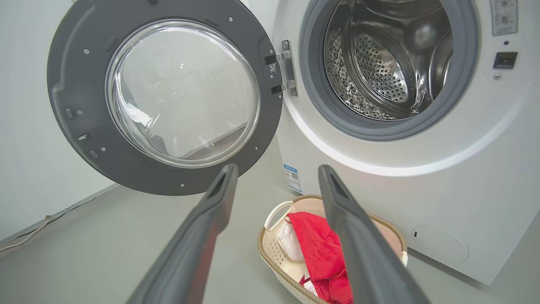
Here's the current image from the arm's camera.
Prompt: Judging by depth only, is pixel 245,206 nearer to the viewer than pixel 496,241? Answer yes or no.
Response: no

Prompt: What's the distance from my viewpoint to pixel 271,118 in mm?
Response: 554 mm

Prompt: Please identify which of pixel 95,168 and pixel 371,211 is nearest the camera.
Response: pixel 95,168

Prompt: I'd like the distance from the camera to pixel 168,167. Give it in mm.
Response: 460 mm

